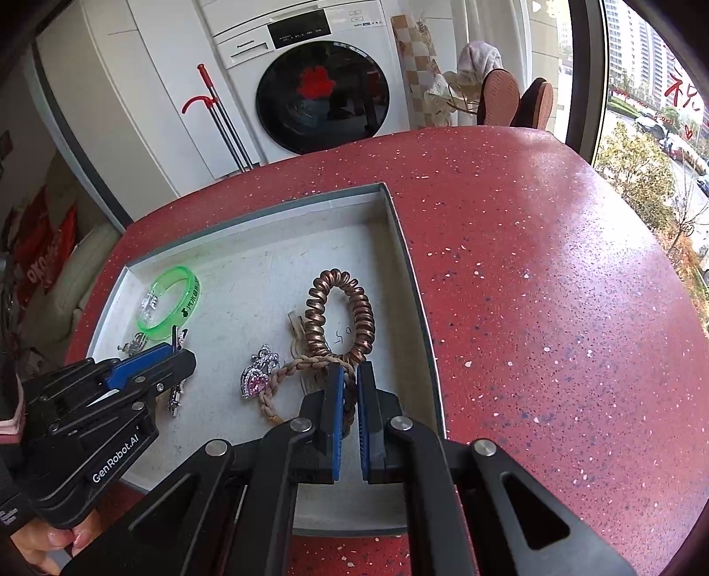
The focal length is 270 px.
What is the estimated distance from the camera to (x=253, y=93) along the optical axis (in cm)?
77.5

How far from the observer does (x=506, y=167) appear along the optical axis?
0.243 meters

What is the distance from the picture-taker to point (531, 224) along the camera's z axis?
0.622 feet

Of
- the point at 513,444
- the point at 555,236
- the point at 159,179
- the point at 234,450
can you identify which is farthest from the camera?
the point at 159,179

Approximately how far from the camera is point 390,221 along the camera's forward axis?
188mm

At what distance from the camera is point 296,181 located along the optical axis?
11.81 inches

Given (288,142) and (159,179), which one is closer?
(159,179)

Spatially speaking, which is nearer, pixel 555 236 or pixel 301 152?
pixel 555 236

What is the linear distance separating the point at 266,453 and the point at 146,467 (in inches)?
6.54

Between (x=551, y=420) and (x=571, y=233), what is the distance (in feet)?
0.520

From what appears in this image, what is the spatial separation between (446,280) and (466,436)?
0.327ft

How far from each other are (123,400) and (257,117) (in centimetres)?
108.8

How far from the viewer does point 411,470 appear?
0.056 metres

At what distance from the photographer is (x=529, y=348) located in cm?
13.4

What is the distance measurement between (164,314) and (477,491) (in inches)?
10.47

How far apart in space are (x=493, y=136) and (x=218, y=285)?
369 millimetres

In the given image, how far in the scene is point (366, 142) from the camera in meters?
0.330

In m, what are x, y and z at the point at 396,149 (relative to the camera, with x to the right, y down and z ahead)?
(0.052, -0.171, 0.303)

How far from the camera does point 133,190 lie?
0.698 m

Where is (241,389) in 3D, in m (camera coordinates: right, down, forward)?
(-0.067, 0.059, 0.144)

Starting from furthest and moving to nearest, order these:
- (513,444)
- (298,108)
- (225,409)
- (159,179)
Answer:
(298,108)
(159,179)
(225,409)
(513,444)

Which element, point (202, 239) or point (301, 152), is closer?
point (202, 239)

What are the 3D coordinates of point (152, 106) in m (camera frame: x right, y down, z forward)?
(-0.707, -0.667, 0.606)
